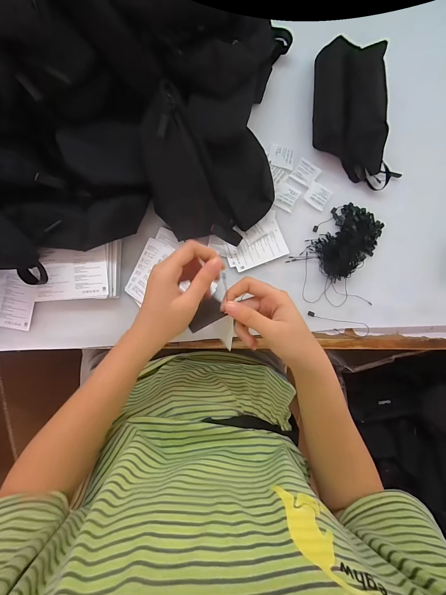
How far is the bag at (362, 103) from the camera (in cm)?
41.0
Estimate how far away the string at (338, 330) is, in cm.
43.1
